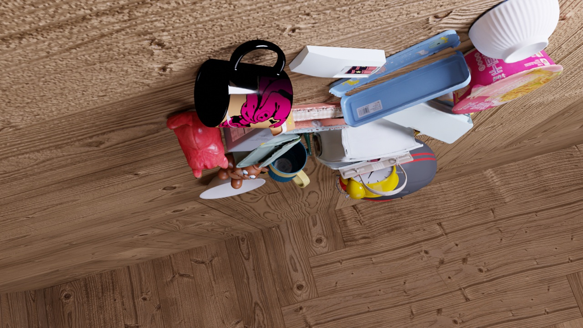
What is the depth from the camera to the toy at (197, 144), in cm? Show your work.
Edges: (184, 111), (215, 167)
Actual size across the view ≈ 9.8 cm
Size in pixels = sqrt((215 - 184)^2 + (167 - 111)^2) = 64 px
Focal length ≈ 420 px
Distance = focal length * actual size / size in pixels = 420 * 9.8 / 64 = 64.3 cm
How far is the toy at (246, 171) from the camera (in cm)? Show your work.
Edges: (225, 154), (267, 171)
Actual size across the view ≈ 10.1 cm
Size in pixels = sqrt((267 - 225)^2 + (171 - 154)^2) = 45 px
Distance = focal length * actual size / size in pixels = 420 * 10.1 / 45 = 94.3 cm
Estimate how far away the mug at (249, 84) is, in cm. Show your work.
Edges: (194, 87), (292, 87)
Actual size across the view ≈ 12.4 cm
Size in pixels = 292 - 194 = 98 px
Distance = focal length * actual size / size in pixels = 420 * 12.4 / 98 = 53.1 cm
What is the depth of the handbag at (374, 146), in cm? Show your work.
Edges: (314, 152), (413, 132)
Actual size across the view ≈ 21.3 cm
Size in pixels = sqrt((413 - 314)^2 + (152 - 132)^2) = 101 px
Distance = focal length * actual size / size in pixels = 420 * 21.3 / 101 = 88.6 cm
